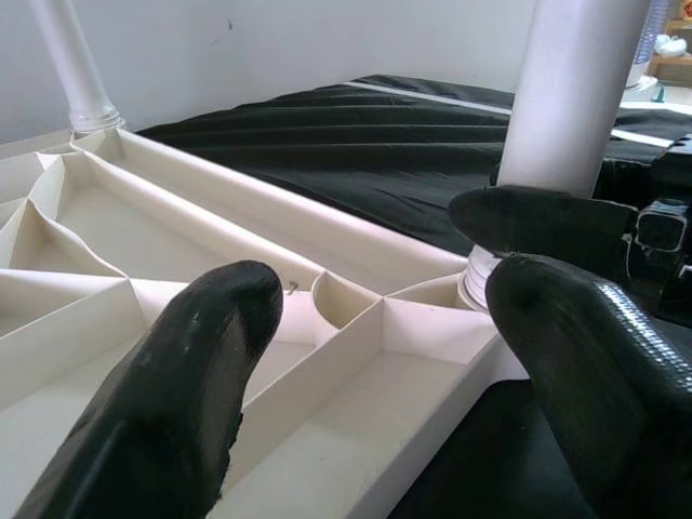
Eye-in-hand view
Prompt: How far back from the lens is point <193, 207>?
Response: About 10.9 inches

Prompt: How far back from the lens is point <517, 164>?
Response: About 6.7 inches

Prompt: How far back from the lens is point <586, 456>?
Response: About 2.7 inches

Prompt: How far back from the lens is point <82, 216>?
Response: About 11.9 inches

